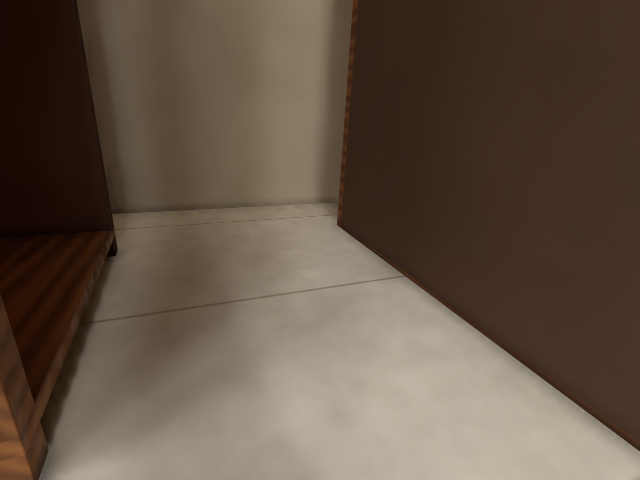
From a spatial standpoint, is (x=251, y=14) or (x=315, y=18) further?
(x=315, y=18)

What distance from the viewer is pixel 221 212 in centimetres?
147.2

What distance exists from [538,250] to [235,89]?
4.017 feet

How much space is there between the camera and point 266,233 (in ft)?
4.13

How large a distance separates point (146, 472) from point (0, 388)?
0.19m

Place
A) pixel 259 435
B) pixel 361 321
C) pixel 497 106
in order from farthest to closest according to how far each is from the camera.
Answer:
pixel 361 321
pixel 497 106
pixel 259 435

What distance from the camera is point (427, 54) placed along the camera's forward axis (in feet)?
2.71

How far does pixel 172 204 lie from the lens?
1.45 metres

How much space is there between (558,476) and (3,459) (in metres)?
0.67

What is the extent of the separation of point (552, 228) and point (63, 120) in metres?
1.09

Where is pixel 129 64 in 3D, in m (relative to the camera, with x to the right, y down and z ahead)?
(-0.673, -0.620, 1.232)

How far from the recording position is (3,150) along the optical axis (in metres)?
0.84

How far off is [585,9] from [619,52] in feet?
0.30

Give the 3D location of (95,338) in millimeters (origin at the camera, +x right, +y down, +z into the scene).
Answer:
(-428, 188, 665)

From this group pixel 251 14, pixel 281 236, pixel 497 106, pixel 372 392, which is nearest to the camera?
pixel 372 392

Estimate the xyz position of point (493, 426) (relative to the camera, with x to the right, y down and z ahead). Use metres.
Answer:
(0.260, 0.280, 0.523)

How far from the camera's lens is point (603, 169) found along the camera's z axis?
0.51 metres

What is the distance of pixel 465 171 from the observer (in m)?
0.75

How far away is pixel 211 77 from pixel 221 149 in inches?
10.66

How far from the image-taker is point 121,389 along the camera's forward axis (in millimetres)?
553

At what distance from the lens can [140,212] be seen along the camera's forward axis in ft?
4.64

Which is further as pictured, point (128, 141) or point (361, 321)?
point (128, 141)

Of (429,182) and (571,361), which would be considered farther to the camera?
(429,182)
